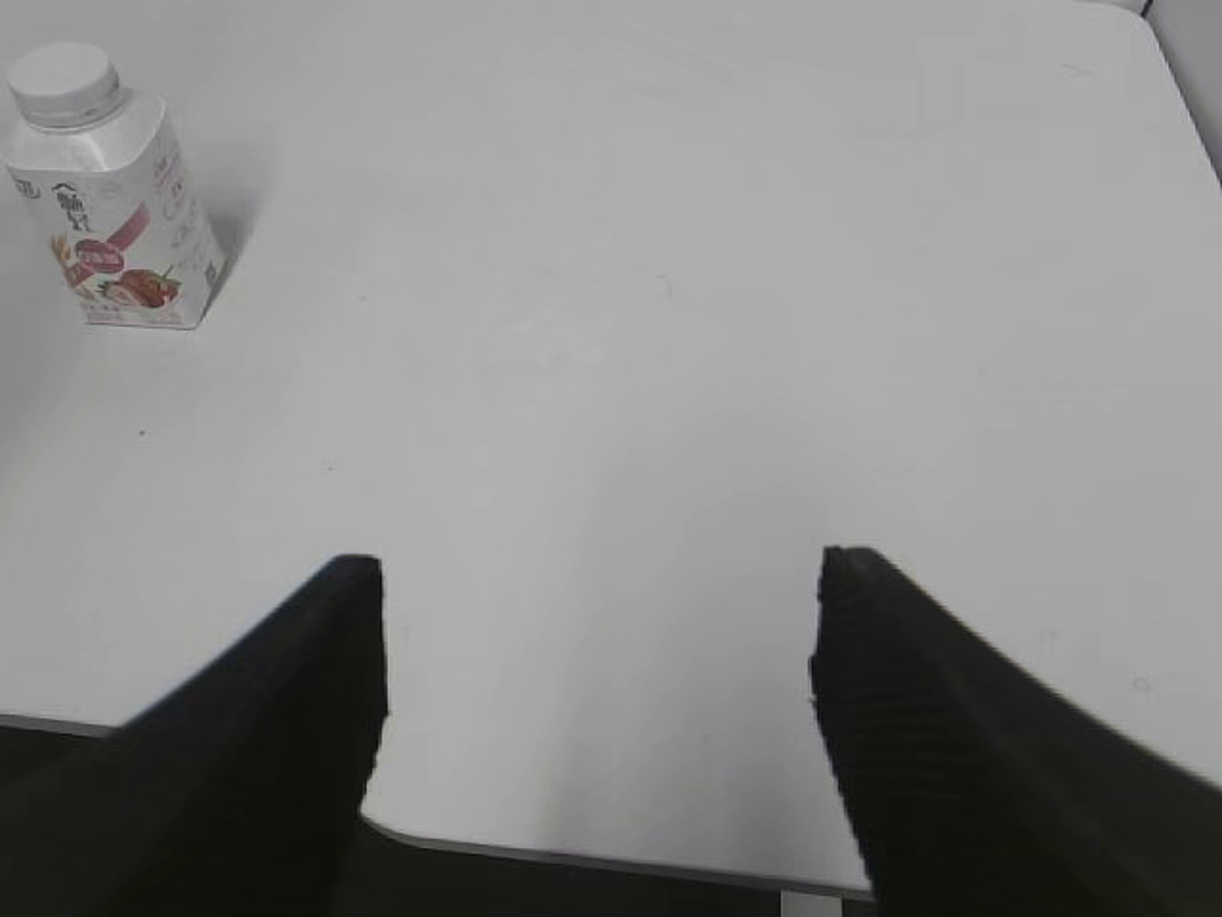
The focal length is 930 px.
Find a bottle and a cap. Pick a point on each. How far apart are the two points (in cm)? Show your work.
Bottle: pixel (90, 153), depth ~ 37.8 cm
Cap: pixel (65, 85), depth ~ 36.7 cm
Gap across the image ~ 2.4 cm
Depth gap = 37.8 - 36.7 = 1.1 cm
Total distance = sqrt(gap across the image**2 + depth gap**2) = sqrt(2.4**2 + 1.1**2) = 2.6 cm
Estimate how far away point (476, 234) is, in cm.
50.2
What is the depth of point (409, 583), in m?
0.379
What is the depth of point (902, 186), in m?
0.539
